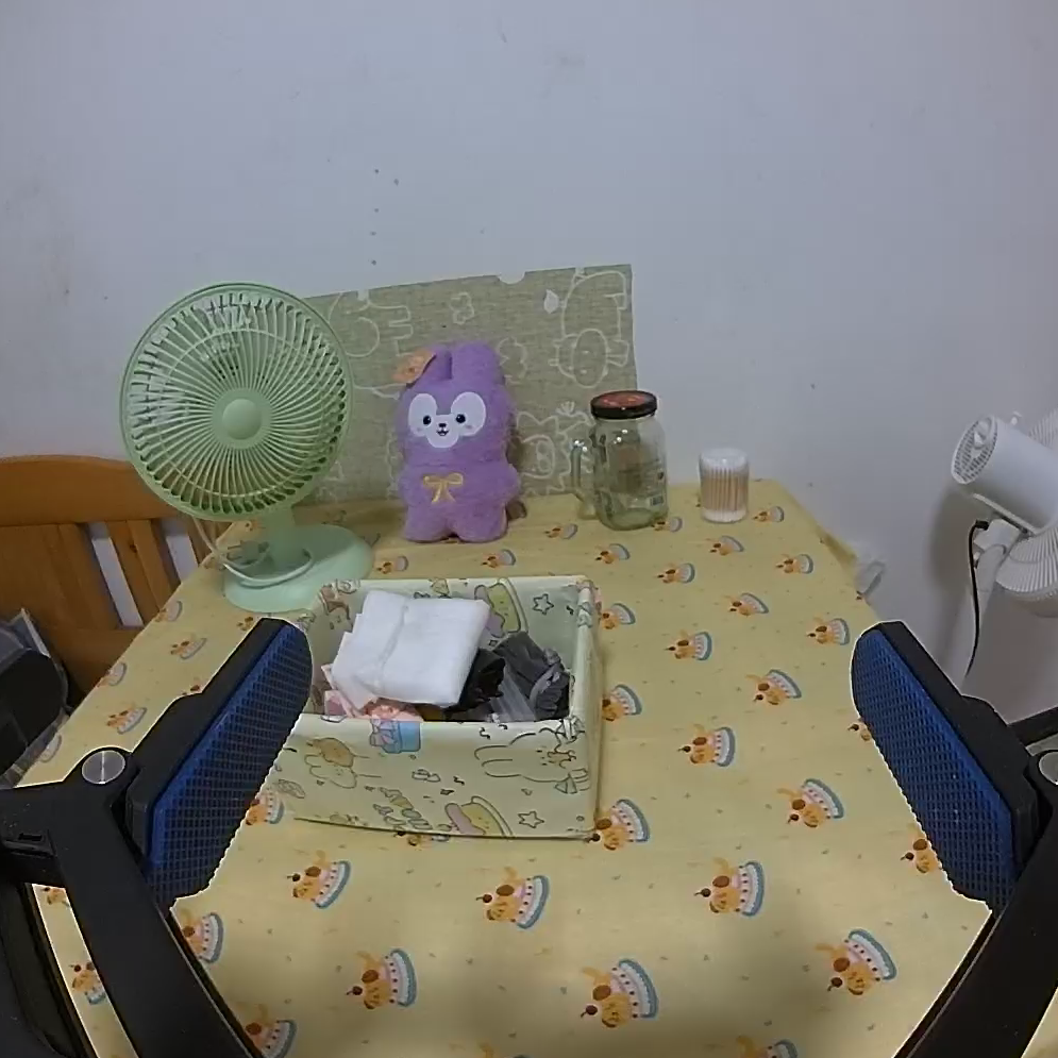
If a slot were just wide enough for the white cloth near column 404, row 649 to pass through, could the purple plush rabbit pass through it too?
no
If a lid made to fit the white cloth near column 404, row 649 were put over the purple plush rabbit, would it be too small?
yes
